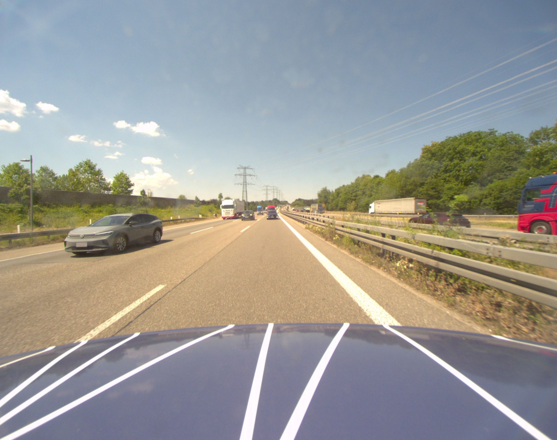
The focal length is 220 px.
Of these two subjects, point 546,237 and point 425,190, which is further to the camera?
point 425,190

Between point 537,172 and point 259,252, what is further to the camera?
point 537,172

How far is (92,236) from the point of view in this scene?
817cm

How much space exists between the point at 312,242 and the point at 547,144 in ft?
156

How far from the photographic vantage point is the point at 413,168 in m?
57.4

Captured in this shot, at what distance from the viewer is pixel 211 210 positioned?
7777 cm

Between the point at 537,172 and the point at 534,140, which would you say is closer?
the point at 537,172

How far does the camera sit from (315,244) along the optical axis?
10655 millimetres

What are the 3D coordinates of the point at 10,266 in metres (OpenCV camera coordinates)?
(-9.62, 1.65, 7.72)

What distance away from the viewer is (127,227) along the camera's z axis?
937 cm

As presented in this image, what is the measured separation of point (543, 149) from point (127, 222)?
178ft

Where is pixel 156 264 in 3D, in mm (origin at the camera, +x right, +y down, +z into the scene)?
(-3995, 1455, 7221)

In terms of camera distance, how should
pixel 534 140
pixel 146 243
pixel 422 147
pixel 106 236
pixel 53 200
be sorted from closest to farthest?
pixel 106 236 → pixel 146 243 → pixel 53 200 → pixel 534 140 → pixel 422 147

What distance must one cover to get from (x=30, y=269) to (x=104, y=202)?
4028 centimetres

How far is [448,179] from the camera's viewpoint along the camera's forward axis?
167 feet

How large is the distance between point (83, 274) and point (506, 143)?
65532 mm

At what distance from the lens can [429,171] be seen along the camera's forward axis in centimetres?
5379

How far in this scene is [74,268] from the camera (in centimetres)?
693

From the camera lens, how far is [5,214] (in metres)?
24.8

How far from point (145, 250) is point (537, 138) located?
58630 millimetres

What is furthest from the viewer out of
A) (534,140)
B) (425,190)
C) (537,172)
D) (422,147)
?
(422,147)

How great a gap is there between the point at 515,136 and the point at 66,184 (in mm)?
83766

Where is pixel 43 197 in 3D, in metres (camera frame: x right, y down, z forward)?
(-28.37, -2.66, 25.86)
